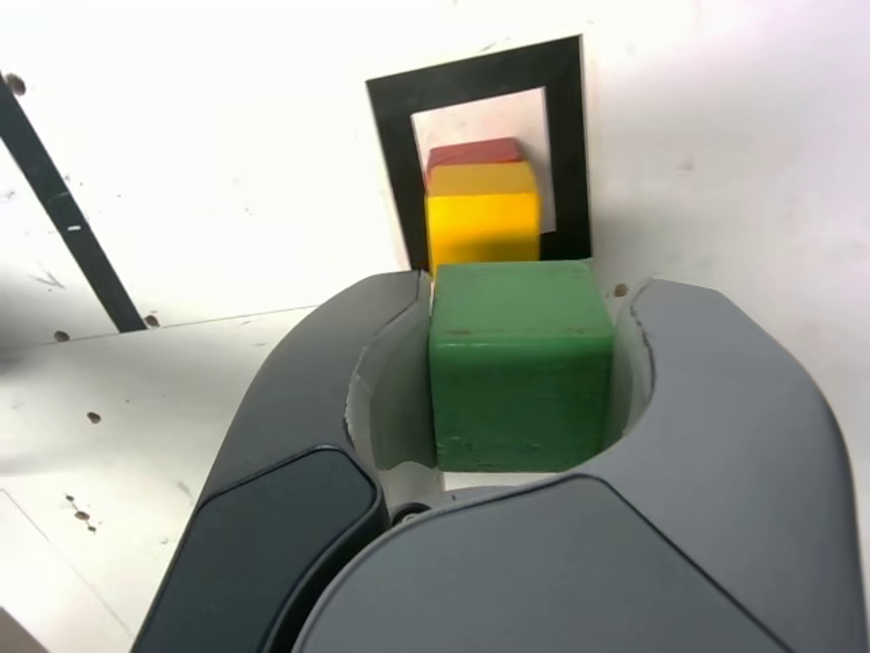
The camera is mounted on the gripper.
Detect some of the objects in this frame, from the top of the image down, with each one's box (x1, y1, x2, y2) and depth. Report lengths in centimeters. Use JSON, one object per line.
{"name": "red cube", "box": [425, 137, 525, 184], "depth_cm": 23.6}
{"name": "yellow cube", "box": [425, 162, 540, 278], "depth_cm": 18.7}

